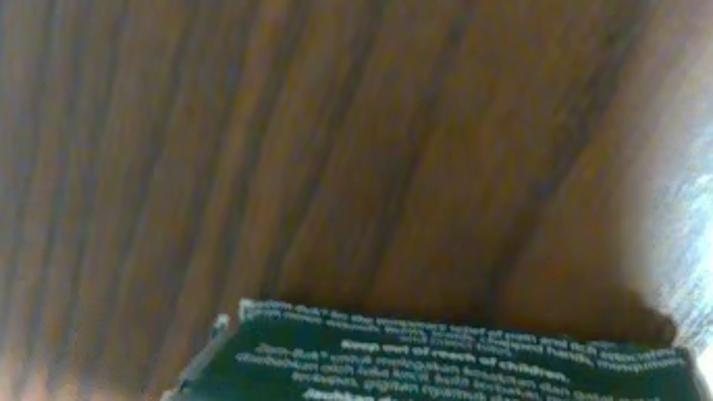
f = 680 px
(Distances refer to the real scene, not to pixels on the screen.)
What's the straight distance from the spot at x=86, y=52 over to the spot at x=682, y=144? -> Roughly 7.5 centimetres.
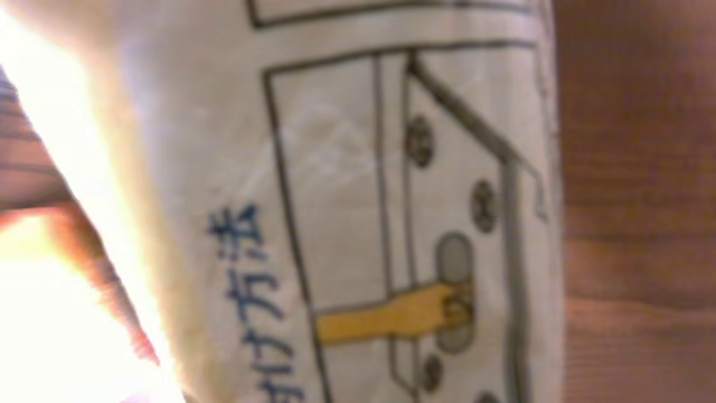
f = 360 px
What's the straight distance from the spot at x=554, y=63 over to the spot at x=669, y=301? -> Roughly 13.3 centimetres.
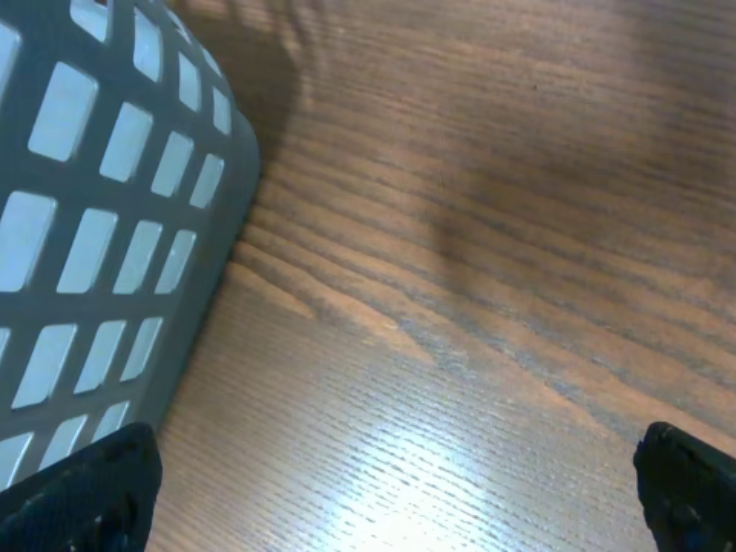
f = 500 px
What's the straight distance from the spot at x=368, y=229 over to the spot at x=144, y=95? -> Roughly 10.7 centimetres.
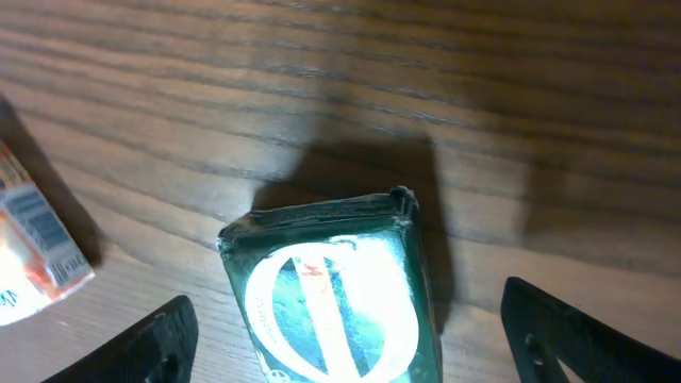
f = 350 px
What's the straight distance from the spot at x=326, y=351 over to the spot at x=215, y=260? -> Roughly 6.2 centimetres.
